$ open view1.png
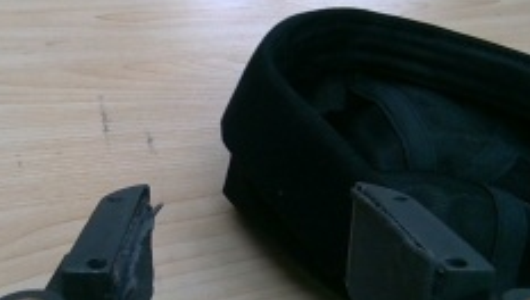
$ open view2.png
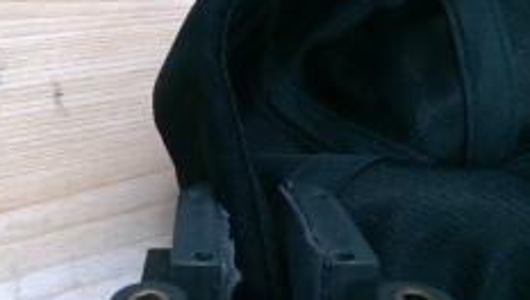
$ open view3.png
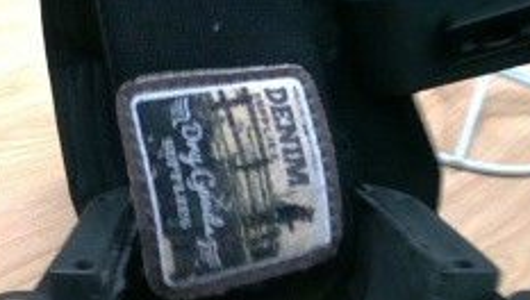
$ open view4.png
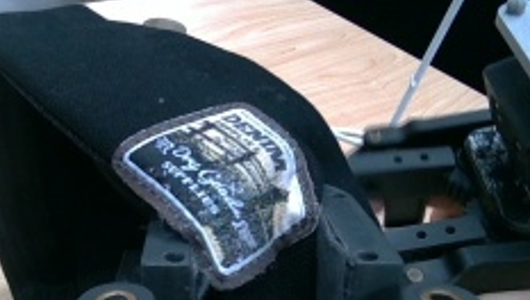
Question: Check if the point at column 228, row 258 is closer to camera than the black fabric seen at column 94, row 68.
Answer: yes

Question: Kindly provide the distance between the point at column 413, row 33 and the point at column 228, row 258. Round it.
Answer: roughly 50 in

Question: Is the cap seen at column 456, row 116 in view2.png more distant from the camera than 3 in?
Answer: yes

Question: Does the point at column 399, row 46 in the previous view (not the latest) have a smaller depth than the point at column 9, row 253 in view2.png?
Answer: yes

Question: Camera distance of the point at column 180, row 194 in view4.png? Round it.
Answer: roughly 3 in

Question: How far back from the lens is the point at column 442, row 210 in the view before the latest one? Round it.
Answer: roughly 11 in

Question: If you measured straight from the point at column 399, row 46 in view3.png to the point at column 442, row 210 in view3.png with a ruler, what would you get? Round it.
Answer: roughly 7 in

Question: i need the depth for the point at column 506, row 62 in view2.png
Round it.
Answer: roughly 6 in

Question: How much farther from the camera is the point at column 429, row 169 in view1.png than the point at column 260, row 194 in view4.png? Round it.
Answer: 6 in

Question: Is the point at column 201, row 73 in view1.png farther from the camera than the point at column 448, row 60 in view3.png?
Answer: yes

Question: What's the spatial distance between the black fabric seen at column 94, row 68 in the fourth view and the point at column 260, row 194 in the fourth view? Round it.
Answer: roughly 2 in

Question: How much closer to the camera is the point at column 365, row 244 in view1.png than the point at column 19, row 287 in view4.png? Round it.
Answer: 5 in

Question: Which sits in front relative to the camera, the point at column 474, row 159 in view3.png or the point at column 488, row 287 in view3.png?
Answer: the point at column 488, row 287 in view3.png

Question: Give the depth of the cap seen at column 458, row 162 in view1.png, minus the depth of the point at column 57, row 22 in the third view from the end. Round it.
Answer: 2 in

